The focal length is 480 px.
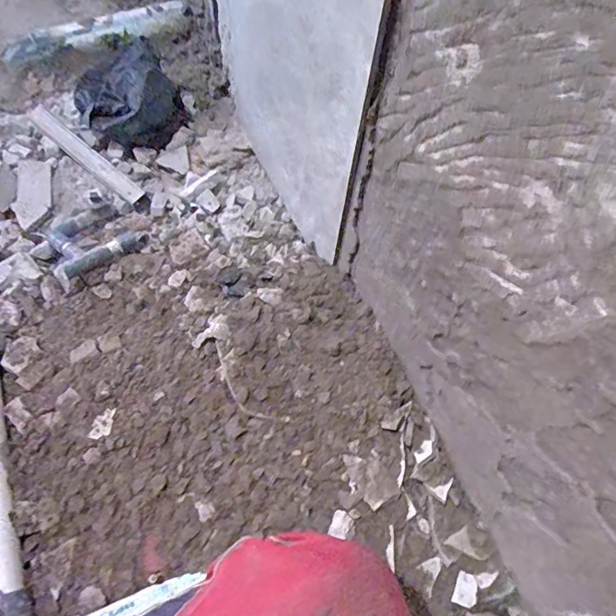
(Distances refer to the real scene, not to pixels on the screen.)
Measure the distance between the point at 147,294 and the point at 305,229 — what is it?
1.008ft

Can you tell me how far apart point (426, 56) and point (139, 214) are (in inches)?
26.37

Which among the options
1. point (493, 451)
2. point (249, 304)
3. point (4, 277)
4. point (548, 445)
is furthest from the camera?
point (4, 277)

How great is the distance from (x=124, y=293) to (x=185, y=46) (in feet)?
2.348

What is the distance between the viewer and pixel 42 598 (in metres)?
0.621

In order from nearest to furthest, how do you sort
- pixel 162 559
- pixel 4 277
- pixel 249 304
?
pixel 162 559 → pixel 249 304 → pixel 4 277

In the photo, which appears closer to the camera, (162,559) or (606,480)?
(606,480)

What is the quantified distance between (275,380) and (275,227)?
34.0cm

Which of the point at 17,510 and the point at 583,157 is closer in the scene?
the point at 583,157

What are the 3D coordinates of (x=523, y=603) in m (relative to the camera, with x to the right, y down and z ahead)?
(0.270, 0.372, 0.621)

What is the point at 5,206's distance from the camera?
0.935m

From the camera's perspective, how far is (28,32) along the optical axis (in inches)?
47.13

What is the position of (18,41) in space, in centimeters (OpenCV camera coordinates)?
(-72.9, -67.2, 119.3)

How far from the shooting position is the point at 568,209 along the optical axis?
1.172 feet

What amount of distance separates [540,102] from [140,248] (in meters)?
0.730

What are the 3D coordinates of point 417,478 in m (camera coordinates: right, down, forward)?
(0.148, 0.231, 0.664)

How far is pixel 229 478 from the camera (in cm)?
66.9

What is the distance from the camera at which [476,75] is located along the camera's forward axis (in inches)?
15.42

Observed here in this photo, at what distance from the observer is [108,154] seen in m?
1.012

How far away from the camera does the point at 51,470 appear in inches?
27.33

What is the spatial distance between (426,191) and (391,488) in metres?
0.385

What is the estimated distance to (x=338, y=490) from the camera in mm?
669

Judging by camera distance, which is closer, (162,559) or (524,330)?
(524,330)
